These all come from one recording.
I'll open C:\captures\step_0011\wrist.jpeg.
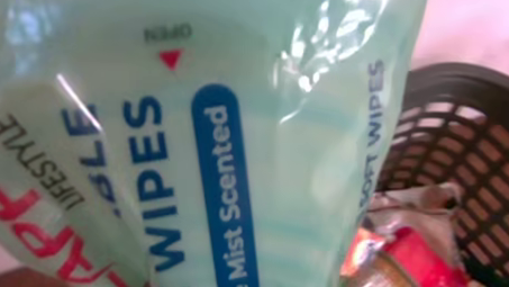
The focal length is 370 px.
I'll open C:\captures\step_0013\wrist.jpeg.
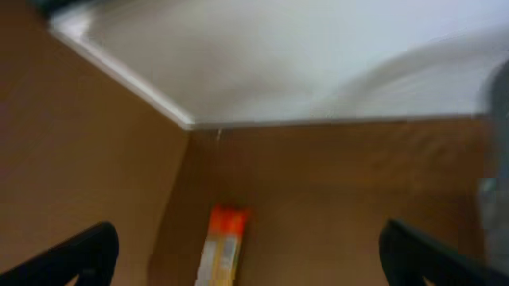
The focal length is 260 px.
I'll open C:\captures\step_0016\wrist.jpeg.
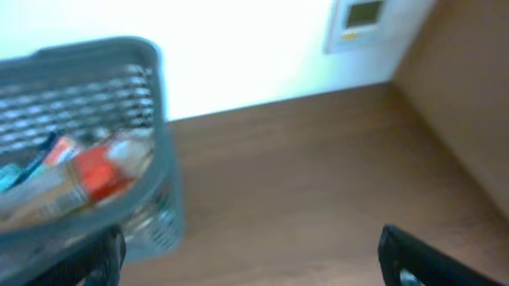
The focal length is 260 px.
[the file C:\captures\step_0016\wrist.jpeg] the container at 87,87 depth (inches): 16.8
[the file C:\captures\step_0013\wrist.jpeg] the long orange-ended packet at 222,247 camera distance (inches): 21.0
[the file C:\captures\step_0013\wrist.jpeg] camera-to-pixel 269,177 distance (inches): 23.4
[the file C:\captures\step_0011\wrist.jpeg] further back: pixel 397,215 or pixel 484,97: pixel 397,215
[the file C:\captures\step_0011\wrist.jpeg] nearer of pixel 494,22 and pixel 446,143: pixel 446,143
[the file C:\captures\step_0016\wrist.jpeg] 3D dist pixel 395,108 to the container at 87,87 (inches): 27.4
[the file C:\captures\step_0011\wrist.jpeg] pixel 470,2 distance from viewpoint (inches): 18.1
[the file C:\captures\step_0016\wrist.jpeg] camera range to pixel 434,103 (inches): 24.4
